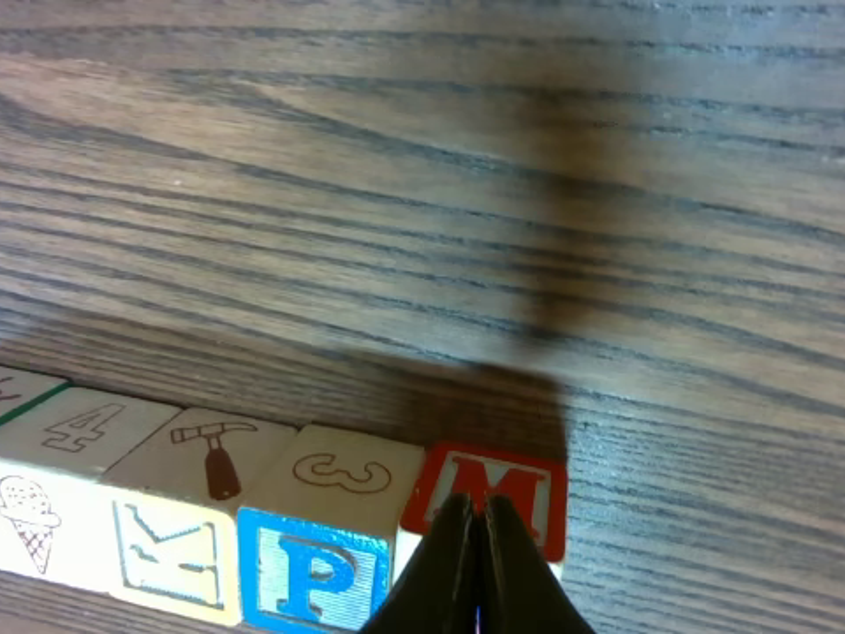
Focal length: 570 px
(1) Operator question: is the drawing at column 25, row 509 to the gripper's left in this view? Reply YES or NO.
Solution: YES
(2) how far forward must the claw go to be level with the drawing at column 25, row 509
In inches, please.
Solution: 0.5 in
